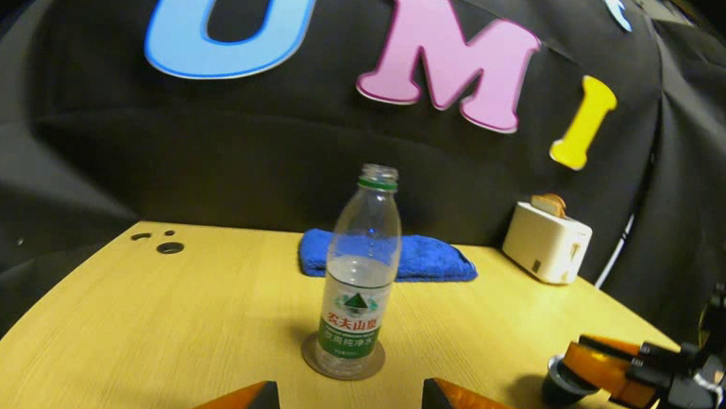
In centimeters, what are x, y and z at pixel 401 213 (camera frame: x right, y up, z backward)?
(8.2, -1.9, -64.5)

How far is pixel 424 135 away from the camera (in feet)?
1.91

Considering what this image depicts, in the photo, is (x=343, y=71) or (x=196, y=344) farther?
(x=343, y=71)

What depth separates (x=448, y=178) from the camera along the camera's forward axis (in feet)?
2.07

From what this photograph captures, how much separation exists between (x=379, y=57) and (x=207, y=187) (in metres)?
0.43

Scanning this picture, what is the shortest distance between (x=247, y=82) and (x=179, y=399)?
531mm

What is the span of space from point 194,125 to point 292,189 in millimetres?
246

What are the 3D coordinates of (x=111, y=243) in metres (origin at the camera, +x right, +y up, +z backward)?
(-0.502, -0.062, -0.453)

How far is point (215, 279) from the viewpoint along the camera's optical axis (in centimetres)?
42.2

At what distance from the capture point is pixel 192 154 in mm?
525

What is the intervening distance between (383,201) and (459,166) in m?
0.44

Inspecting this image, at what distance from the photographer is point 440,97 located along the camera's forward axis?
53.4 centimetres

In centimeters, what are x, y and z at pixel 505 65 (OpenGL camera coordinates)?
(28.9, 34.0, -52.1)

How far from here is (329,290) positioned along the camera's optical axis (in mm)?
243

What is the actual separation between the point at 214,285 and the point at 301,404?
26.2cm

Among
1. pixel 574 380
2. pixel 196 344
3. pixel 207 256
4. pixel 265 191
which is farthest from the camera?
pixel 265 191

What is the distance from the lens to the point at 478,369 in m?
0.30

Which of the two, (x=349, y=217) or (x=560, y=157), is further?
(x=560, y=157)

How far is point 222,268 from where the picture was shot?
1.505ft

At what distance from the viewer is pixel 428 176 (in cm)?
62.0

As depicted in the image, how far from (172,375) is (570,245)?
0.75 metres

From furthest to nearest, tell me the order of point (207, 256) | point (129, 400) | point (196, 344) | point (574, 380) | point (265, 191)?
point (265, 191) → point (207, 256) → point (196, 344) → point (574, 380) → point (129, 400)
